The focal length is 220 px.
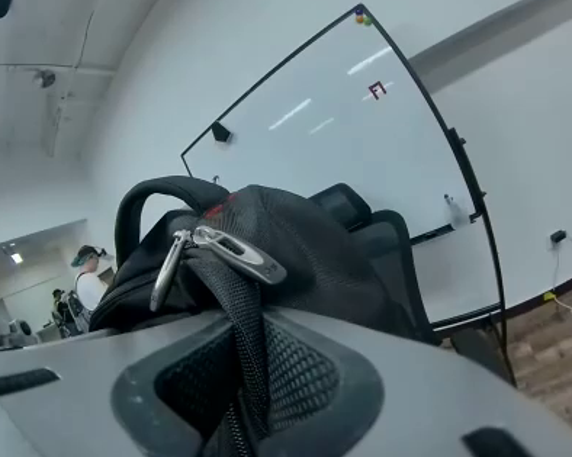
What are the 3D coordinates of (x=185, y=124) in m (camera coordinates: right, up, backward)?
(-0.669, 0.699, -1.263)

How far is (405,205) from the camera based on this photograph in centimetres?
80.0

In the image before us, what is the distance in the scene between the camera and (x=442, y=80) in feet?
2.531

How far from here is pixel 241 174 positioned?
1059mm

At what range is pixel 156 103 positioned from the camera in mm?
1321

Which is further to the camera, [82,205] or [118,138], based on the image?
[82,205]

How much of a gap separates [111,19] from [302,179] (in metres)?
2.009

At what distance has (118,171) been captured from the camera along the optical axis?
183.4 cm

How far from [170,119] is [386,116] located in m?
1.388

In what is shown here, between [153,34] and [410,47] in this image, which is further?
[153,34]

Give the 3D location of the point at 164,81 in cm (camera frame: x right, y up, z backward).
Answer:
(-86.3, 106.1, -122.1)

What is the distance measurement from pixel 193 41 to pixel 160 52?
389 millimetres

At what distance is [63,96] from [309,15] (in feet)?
7.817

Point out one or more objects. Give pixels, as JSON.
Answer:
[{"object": "strap", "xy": [238, 388]}]

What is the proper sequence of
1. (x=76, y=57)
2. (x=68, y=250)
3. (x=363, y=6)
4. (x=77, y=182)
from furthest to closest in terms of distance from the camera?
(x=68, y=250), (x=77, y=182), (x=76, y=57), (x=363, y=6)

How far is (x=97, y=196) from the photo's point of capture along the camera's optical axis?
7.366 feet

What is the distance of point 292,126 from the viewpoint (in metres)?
0.875

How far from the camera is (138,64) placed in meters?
1.283
